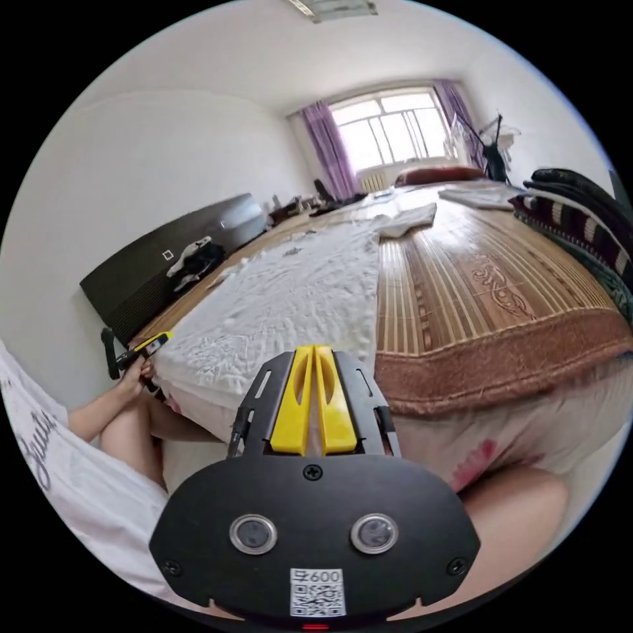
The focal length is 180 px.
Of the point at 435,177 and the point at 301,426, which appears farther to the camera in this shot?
the point at 435,177

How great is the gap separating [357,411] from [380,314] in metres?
0.209

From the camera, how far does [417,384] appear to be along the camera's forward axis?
160mm

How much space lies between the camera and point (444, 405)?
5.10 inches

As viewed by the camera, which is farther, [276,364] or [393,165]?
[393,165]

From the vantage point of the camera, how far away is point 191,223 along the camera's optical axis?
1394mm

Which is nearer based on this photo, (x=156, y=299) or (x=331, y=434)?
(x=331, y=434)

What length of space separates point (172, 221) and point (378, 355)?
6.500ft

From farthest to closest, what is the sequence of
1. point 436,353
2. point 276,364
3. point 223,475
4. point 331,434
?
1. point 436,353
2. point 276,364
3. point 331,434
4. point 223,475

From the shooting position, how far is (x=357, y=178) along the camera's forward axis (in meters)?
3.193

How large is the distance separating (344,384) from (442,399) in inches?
4.53

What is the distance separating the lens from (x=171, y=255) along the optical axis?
1220mm

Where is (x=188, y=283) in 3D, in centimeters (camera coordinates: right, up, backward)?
(-91.1, 29.7, -112.5)

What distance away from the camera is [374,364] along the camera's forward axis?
20.0 centimetres

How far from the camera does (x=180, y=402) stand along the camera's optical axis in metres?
0.376

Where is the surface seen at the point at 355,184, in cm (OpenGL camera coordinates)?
(82.1, 294.5, -320.8)

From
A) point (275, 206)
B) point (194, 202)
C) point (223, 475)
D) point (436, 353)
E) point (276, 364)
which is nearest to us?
point (223, 475)

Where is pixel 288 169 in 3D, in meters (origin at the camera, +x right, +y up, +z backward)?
(-0.510, 2.830, -2.651)

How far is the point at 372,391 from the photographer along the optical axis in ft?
0.263

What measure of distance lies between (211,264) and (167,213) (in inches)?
33.98

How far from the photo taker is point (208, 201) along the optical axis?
155.9 centimetres

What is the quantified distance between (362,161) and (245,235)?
124.42 inches

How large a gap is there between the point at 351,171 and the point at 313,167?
827 millimetres
